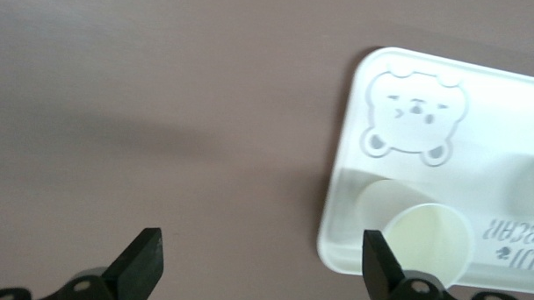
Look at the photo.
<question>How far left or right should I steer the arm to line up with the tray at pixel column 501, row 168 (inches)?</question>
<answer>9.1 inches to the right</answer>
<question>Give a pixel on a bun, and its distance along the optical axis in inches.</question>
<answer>No bun in view, so I can't say.</answer>
